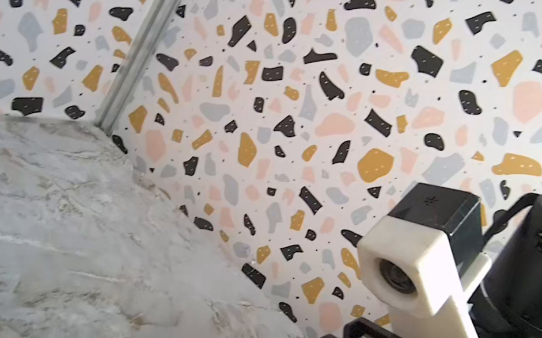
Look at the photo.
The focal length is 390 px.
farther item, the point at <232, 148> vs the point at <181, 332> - The point at <232, 148>.
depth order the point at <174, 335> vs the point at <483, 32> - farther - The point at <483, 32>.
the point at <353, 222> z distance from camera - 730 mm.
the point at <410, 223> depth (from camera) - 152 mm.
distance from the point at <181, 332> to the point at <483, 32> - 649 mm.
